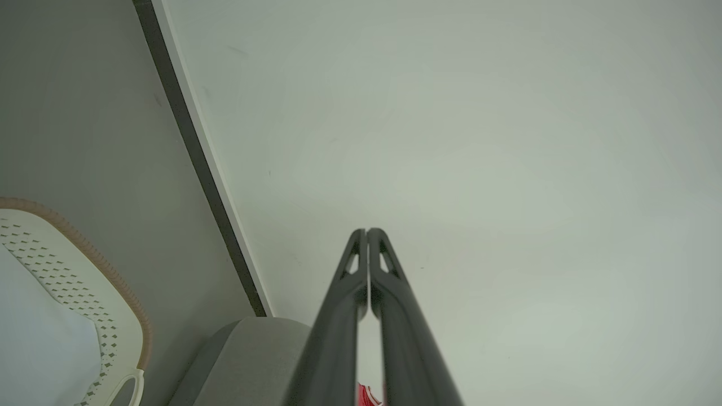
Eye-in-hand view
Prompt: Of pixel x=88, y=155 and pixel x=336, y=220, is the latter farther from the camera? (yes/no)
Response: yes

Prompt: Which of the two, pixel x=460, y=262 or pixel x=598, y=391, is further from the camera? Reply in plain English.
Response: The more distant is pixel x=598, y=391.

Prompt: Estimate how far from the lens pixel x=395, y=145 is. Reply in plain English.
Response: It's about 65.5 cm away.

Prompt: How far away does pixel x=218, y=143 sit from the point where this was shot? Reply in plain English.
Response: About 67.6 cm.

